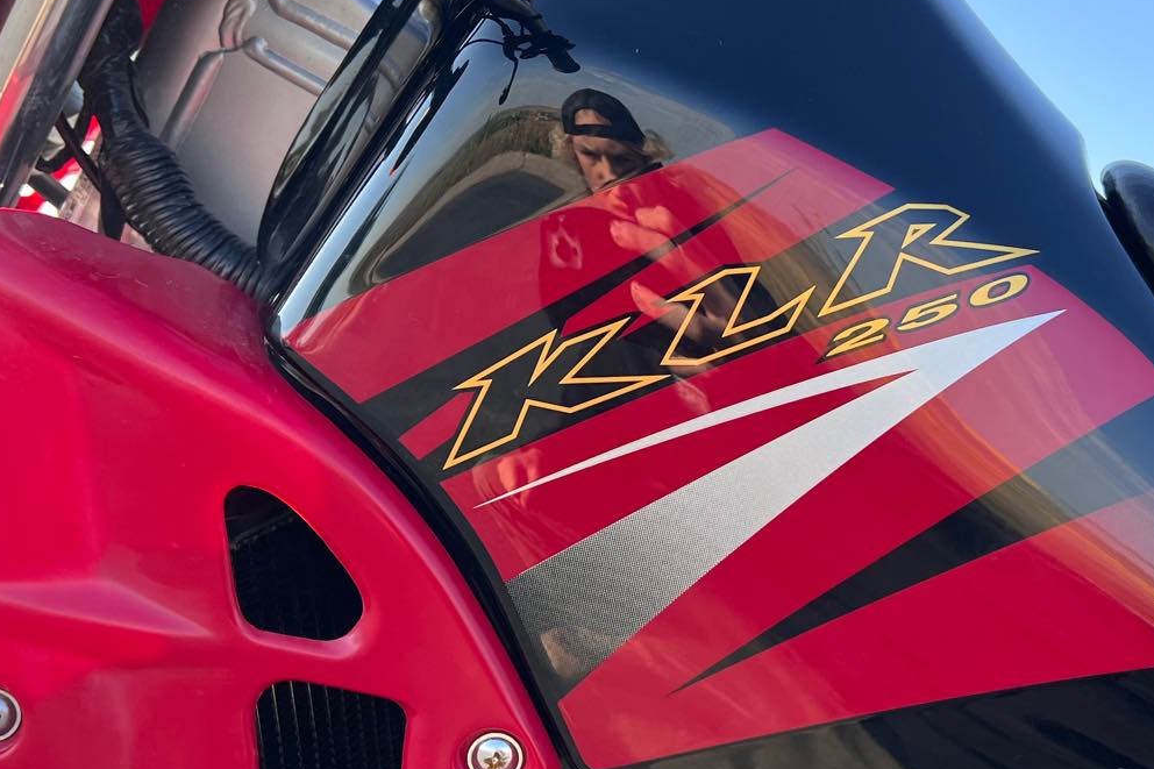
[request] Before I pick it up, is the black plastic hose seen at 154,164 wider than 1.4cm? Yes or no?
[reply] yes
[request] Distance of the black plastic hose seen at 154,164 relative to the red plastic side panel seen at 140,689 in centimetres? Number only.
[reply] 20.7
